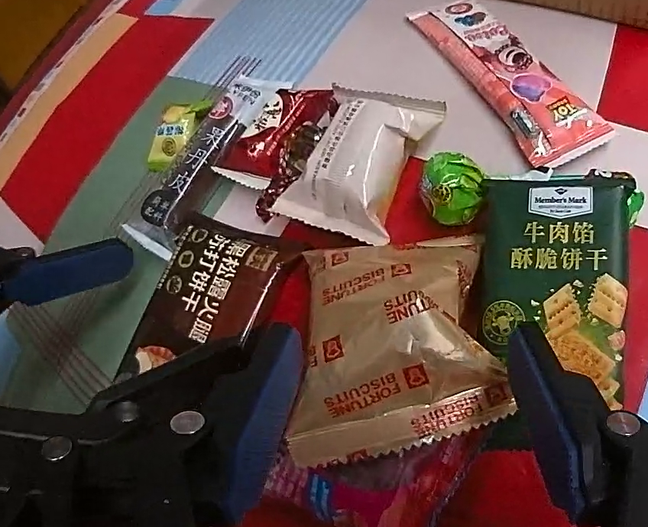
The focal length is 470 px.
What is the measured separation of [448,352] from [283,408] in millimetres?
46

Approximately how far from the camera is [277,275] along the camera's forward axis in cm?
17.4

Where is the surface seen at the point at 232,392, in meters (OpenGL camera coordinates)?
(-0.019, -0.027, -0.093)

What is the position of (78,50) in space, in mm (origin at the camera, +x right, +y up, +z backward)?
(-225, 175, -345)

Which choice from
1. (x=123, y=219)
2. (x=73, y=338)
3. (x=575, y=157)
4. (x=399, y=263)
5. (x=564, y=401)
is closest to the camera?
(x=564, y=401)

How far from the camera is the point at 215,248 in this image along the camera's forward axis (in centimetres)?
18.5

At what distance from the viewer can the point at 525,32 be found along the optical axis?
200 millimetres

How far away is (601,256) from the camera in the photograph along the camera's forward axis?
123 millimetres

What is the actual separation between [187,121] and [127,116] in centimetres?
7.1

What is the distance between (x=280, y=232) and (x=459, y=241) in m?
0.08

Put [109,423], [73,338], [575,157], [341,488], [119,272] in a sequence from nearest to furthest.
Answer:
[109,423] → [341,488] → [575,157] → [119,272] → [73,338]

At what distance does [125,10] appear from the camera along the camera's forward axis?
35.1 centimetres

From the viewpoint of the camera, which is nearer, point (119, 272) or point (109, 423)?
point (109, 423)

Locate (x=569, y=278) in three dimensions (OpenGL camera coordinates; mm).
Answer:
(72, -6, -127)

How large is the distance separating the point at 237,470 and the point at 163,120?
205 millimetres

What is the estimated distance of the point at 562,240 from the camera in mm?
130

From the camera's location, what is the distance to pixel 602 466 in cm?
6.3

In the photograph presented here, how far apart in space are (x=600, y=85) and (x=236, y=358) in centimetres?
18.8

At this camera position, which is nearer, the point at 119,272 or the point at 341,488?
the point at 341,488

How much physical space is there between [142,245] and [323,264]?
0.11 meters

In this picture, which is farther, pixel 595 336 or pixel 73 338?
pixel 73 338

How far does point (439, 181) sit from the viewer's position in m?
0.15

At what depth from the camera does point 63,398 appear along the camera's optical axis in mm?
200
